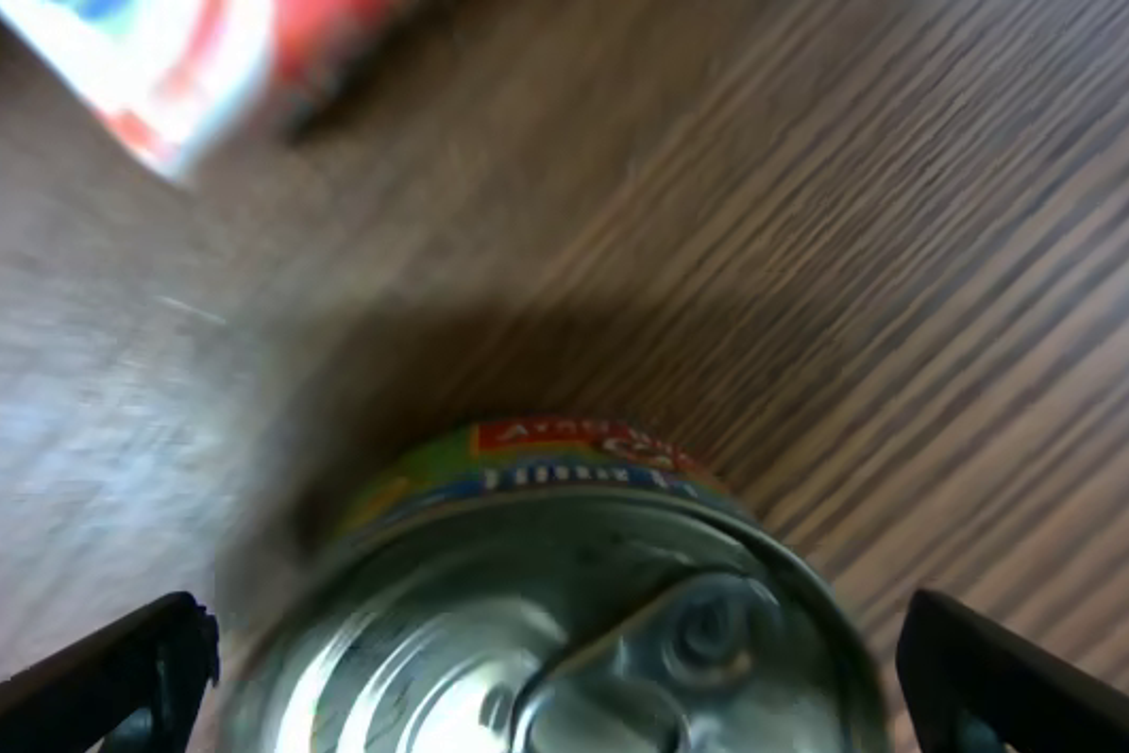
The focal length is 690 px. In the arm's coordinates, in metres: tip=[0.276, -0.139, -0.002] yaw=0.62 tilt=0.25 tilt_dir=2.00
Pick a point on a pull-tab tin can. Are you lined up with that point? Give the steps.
Pull-tab tin can: at (545, 639)
Spot straight below the gripper: (548, 628)
Offset right in the picture ≈ -0.001 m
Offset up in the picture ≈ 0.009 m
Picture right, in the arm's axes = (cos(yaw), sin(yaw)) = (cos(0.62), sin(0.62)) = (0.814, 0.581)
Picture up, in the arm's axes = (-sin(yaw), cos(yaw)) = (-0.581, 0.814)
Move = offset right · picture right + offset up · picture up = -0.001 · (0.814, 0.581) + 0.009 · (-0.581, 0.814) = (-0.006, 0.007) m
Goal = tip + move = (0.276, -0.139) + (-0.006, 0.007) = (0.270, -0.132) m
Distance to move = √((-0.006)² + 0.007²) = 0.009 m
Lined up (within 0.02 m)? 0.009 < 0.02, so yes
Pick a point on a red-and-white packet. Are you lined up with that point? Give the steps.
Red-and-white packet: at (194, 64)
Spot straight below the gripper: (548, 628)
Offset right in the picture ≈ -0.032 m
Offset up in the picture ≈ 0.067 m
Picture right, in the arm's axes = (cos(yaw), sin(yaw)) = (cos(0.62), sin(0.62)) = (0.814, 0.581)
Picture up, in the arm's axes = (-sin(yaw), cos(yaw)) = (-0.581, 0.814)
Move = offset right · picture right + offset up · picture up = -0.032 · (0.814, 0.581) + 0.067 · (-0.581, 0.814) = (-0.065, 0.036) m
Goal = tip + move = (0.276, -0.139) + (-0.065, 0.036) = (0.211, -0.103) m
Distance to move = √((-0.065)² + 0.036²) = 0.074 m
Lined up (within 0.02 m)? 0.074 ≥ 0.02, so no
